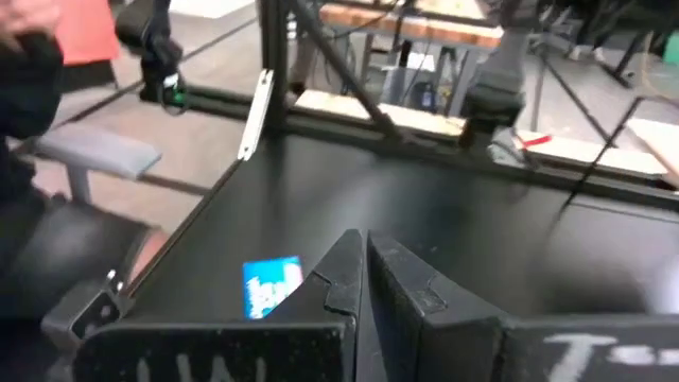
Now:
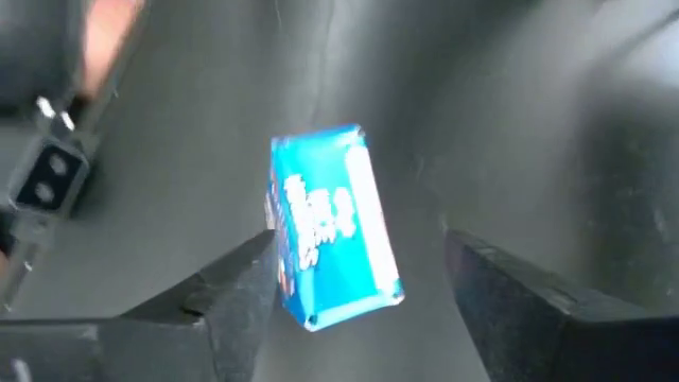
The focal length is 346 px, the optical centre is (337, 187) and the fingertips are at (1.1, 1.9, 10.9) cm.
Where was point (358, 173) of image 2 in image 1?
[291, 274]
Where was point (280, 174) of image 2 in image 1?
[246, 279]
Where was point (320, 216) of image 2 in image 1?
[266, 295]
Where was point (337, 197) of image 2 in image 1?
[277, 286]
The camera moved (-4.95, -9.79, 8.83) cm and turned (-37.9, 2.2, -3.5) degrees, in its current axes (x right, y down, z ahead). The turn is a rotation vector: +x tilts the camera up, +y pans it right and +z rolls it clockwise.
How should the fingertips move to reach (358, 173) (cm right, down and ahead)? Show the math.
Same point in image 1: (291, 274)
Lens distortion: small
With the camera's turn undone = (291, 274) rotated by (37.9, -2.2, 3.5) degrees = (276, 31)
Disparity in y = 31 - 173 = -142 px
Pixels from centre = 31 - 187 = -156 px
Depth = (focal length * move down - pixels from centre * move ahead) / disparity = (346 * (-9.79) - (-156) * 8.83) / (-142) = (-3387.34 - (-1377.48)) / (-142) = -2009.86 / (-142) = 14.2 cm
Right of the camera = (x - centre x) * depth / focal length = (358 - 337) * 14.2 / 346 = 0.9 cm
Down from the camera = (y - centre y) * depth / focal length = (173 - 187) * 14.2 / 346 = -0.6 cm
From the fingertips = (right, down, depth) - fingertips = (0.9, -0.6, 14.2) - (1.1, 1.9, 10.9) = (-0.2, -2.5, 3.3) cm
Between the fingers? no
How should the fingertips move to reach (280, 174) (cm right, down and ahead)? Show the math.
Same point in image 1: (246, 279)
Lens distortion: small
With the camera's turn undone = (246, 279) rotated by (37.9, -2.2, 3.5) degrees = (227, 33)
Disparity in y = 33 - 174 = -141 px
Pixels from centre = 33 - 187 = -154 px
Depth = (focal length * move down - pixels from centre * move ahead) / disparity = (346 * (-9.79) - (-154) * 8.83) / (-141) = (-3387.34 - (-1359.82)) / (-141) = -2027.52 / (-141) = 14.4 cm
Right of the camera = (x - centre x) * depth / focal length = (280 - 337) * 14.4 / 346 = -2.4 cm
Down from the camera = (y - centre y) * depth / focal length = (174 - 187) * 14.4 / 346 = -0.5 cm
From the fingertips = (right, down, depth) - fingertips = (-2.4, -0.5, 14.4) - (1.1, 1.9, 10.9) = (-3.5, -2.4, 3.5) cm
Between the fingers? no
